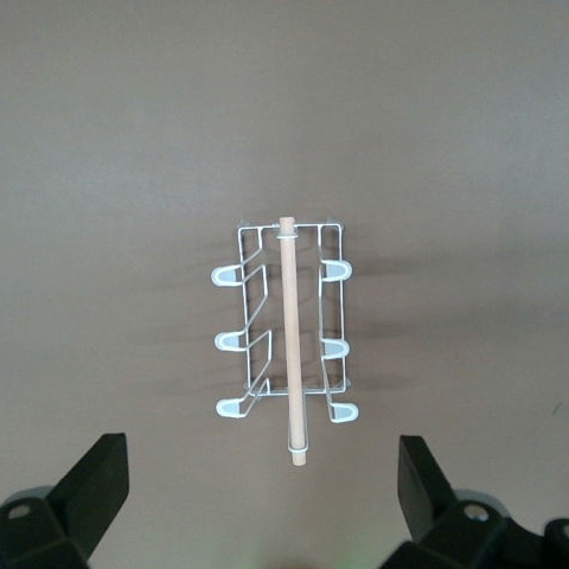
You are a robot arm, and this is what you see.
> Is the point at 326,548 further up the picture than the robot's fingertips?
No.
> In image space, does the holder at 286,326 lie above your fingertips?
Yes.
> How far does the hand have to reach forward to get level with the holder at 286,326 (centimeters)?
About 27.8 cm.
